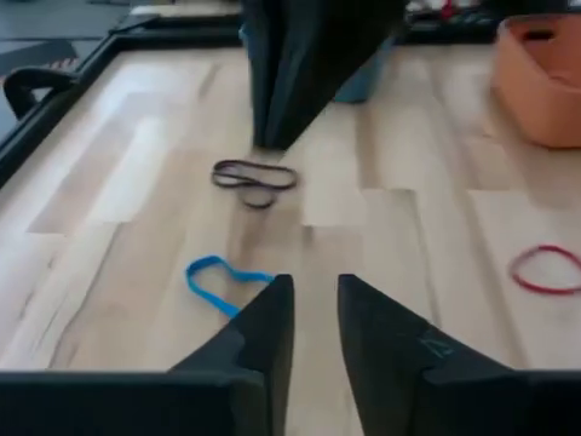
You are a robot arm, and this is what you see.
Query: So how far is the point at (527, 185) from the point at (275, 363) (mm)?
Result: 325
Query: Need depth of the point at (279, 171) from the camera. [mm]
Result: 343
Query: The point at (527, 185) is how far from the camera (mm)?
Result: 318
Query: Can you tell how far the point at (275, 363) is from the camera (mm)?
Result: 61
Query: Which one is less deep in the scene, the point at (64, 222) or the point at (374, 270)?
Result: point at (374, 270)
